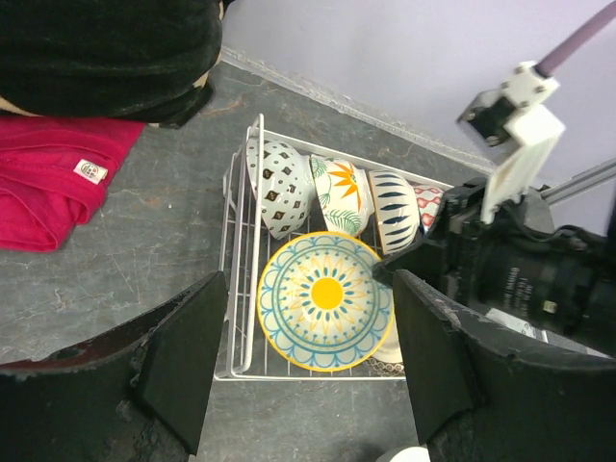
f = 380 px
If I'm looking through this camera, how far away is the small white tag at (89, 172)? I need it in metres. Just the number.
0.391

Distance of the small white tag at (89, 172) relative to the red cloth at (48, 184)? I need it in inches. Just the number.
1.5

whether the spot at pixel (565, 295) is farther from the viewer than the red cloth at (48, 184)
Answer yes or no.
no

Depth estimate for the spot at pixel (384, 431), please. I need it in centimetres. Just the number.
47.0

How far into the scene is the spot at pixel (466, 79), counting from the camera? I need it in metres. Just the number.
0.602

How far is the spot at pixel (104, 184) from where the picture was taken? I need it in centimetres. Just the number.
40.7

